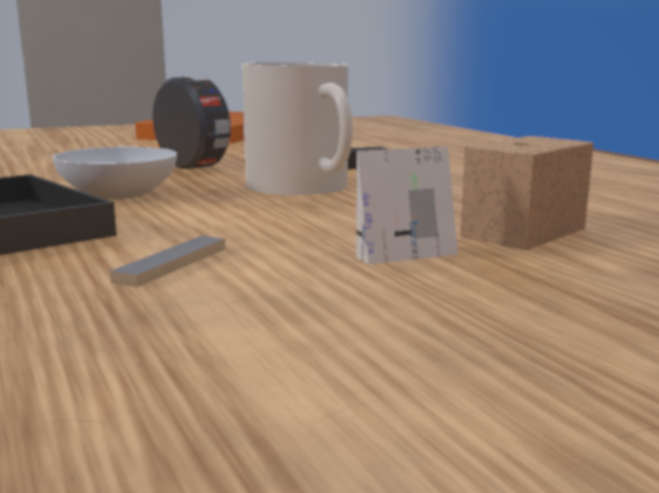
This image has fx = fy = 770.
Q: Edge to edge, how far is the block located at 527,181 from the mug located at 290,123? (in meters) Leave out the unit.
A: 0.127
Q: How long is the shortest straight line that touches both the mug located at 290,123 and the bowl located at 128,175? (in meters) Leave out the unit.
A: 0.057
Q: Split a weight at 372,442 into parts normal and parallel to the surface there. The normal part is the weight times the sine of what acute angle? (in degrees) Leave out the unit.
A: 90
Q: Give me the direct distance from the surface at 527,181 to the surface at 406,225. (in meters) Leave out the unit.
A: 0.077
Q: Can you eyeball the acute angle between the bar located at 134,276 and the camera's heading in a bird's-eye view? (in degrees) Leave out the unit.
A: 25
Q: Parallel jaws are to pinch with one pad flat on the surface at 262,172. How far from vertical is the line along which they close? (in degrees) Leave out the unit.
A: 90
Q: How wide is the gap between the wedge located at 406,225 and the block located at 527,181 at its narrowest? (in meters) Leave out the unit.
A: 0.027
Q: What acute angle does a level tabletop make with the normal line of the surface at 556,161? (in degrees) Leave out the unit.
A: 0
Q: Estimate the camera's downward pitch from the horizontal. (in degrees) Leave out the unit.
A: 15
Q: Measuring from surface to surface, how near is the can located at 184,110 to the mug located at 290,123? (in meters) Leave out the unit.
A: 0.051
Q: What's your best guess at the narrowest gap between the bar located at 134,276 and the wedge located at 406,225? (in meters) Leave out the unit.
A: 0.079
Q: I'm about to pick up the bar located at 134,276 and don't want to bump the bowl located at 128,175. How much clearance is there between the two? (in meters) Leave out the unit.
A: 0.140
